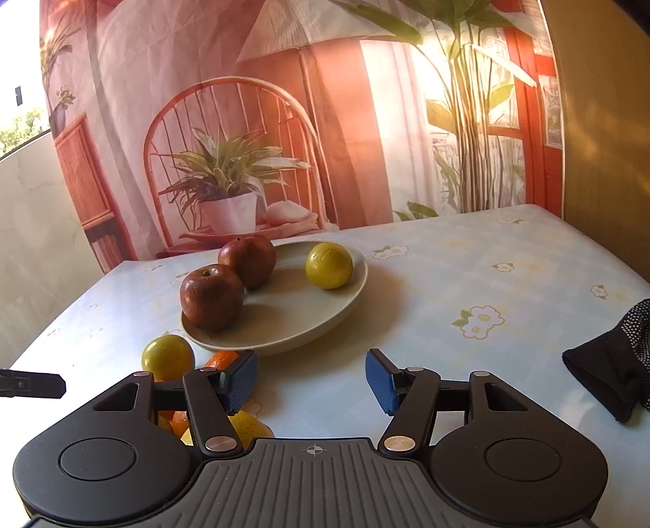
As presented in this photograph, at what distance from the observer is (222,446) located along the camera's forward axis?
57mm

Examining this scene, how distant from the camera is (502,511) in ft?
0.108

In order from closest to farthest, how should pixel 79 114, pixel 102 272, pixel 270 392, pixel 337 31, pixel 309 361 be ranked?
pixel 270 392 < pixel 309 361 < pixel 337 31 < pixel 79 114 < pixel 102 272

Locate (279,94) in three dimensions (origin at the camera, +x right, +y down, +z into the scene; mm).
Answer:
(-56, -344, 479)

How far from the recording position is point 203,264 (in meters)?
0.484

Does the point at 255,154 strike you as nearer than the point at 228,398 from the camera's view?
No

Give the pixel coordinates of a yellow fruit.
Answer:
(329, 265)

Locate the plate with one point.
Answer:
[292, 325]

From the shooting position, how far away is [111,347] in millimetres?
317

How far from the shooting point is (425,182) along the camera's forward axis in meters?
0.531

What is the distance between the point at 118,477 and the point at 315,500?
0.123ft

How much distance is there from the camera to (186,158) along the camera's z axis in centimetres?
57.5

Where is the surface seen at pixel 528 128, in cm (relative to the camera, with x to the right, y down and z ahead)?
(41.9, -29.7, 41.6)

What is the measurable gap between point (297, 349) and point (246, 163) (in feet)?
1.433

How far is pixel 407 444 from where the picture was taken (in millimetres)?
57

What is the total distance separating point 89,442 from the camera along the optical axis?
4.7cm

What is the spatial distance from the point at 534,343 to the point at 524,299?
0.059 m

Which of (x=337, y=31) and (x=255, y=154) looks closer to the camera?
(x=337, y=31)

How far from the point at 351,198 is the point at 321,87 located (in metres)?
0.225
